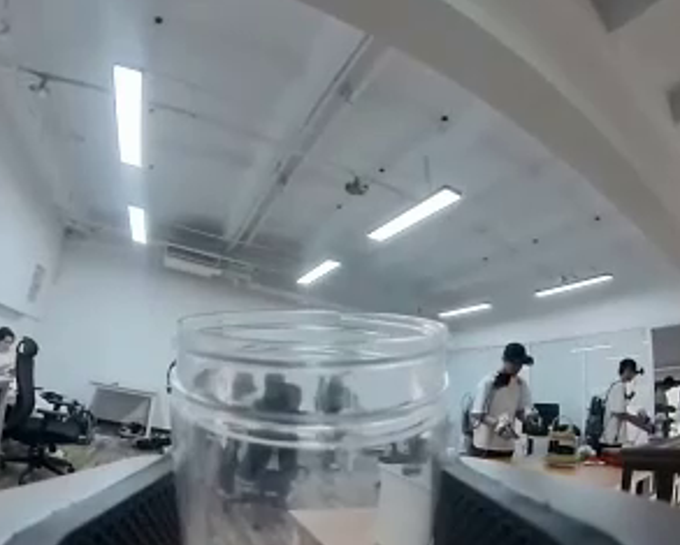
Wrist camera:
What distance separates the point at <358, 91> from the point at <281, 179>, in meters?
1.64

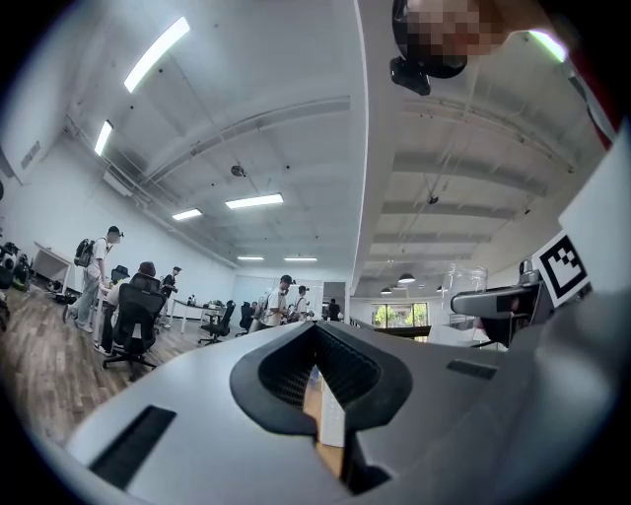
What distance separates the point at <388, 259> from the point at <317, 276>, in meters?
2.98

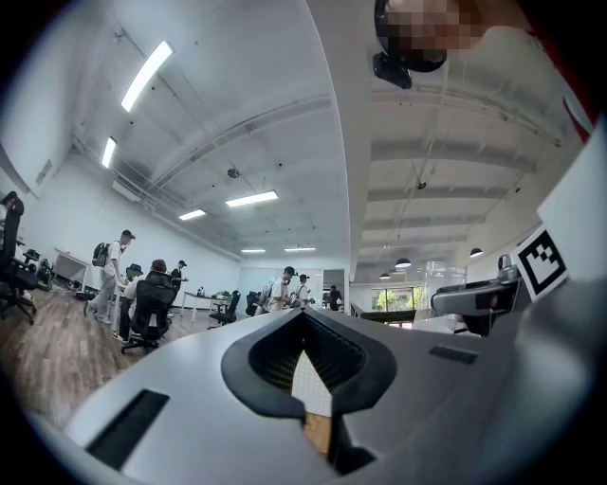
What distance separates the point at <392, 253> from the point at <423, 168>, in meters?
4.87

